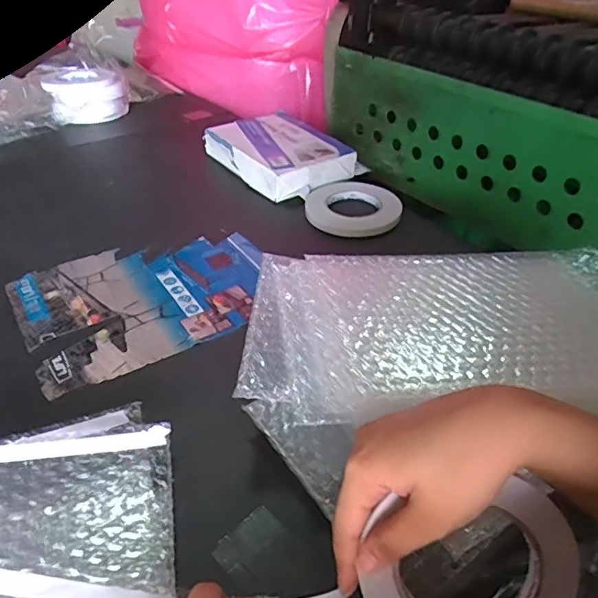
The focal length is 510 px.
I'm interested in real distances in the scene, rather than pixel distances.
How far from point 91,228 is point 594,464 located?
641 mm

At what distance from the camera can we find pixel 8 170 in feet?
2.68

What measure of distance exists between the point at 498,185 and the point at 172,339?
560mm

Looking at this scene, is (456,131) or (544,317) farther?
(456,131)

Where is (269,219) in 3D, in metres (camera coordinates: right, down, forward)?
(-0.041, -0.111, 0.714)

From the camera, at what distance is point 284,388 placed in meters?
0.38

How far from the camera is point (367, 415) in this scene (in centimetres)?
34.6

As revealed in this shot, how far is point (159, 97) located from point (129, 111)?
0.358ft

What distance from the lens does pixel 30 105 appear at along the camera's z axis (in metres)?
0.96

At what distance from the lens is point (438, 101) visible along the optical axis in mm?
816

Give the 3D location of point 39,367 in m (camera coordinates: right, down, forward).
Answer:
(-0.242, 0.064, 0.477)

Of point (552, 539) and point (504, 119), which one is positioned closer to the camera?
point (552, 539)

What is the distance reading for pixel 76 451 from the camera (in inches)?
14.99

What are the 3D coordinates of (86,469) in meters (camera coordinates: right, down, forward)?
(-0.156, 0.126, 0.376)

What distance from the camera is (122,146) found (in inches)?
34.86

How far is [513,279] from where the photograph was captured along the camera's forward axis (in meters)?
0.48

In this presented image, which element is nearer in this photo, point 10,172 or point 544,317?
point 544,317

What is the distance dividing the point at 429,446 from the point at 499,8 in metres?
1.05

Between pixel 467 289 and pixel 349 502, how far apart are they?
0.25m

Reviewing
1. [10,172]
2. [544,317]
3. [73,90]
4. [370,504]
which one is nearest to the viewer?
[370,504]

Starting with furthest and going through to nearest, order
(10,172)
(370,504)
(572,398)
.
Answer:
(10,172), (572,398), (370,504)

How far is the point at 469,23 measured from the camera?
72.4 cm

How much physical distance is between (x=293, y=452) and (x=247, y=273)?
0.27 metres
